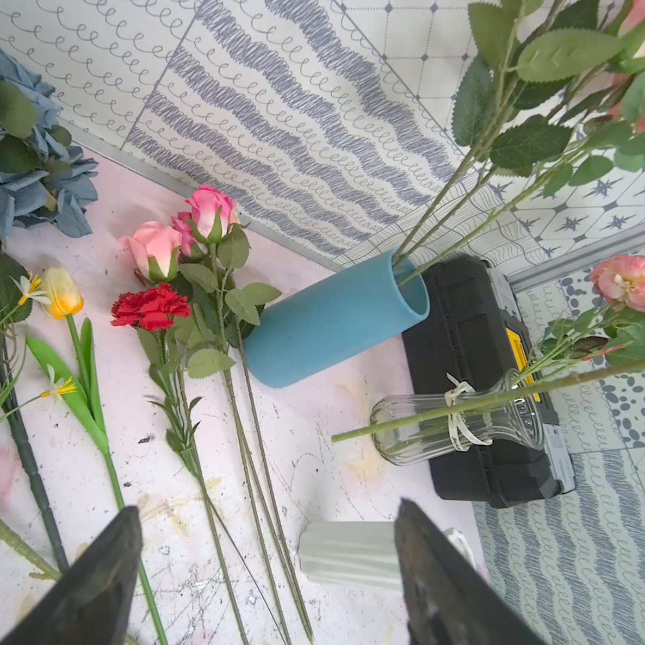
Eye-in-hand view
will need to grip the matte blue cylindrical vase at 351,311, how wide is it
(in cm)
8.1 cm
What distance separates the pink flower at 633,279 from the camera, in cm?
42.2 cm
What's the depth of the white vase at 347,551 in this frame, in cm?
37.9 cm
